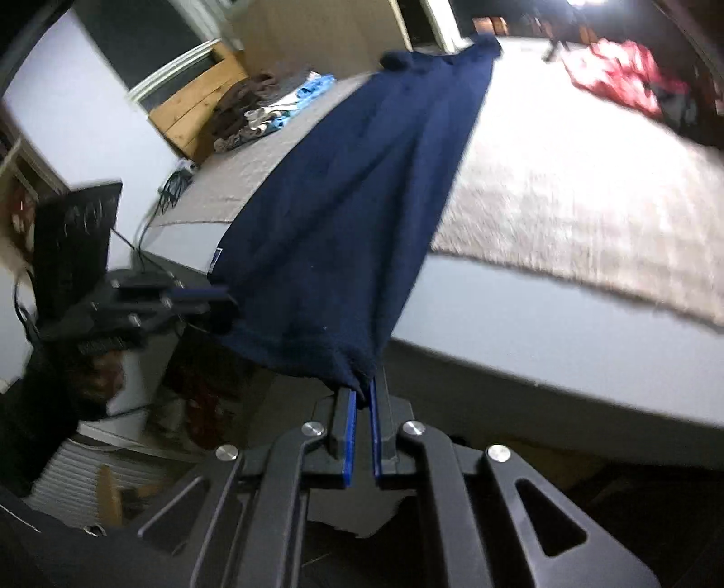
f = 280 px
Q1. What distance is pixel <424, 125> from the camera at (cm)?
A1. 26.3

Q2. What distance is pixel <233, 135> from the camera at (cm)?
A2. 57.2

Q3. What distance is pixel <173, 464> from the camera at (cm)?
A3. 81.8

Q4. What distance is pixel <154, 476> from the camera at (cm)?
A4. 71.2

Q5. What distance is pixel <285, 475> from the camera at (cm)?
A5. 6.1

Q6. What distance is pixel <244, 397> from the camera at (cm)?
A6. 108.1

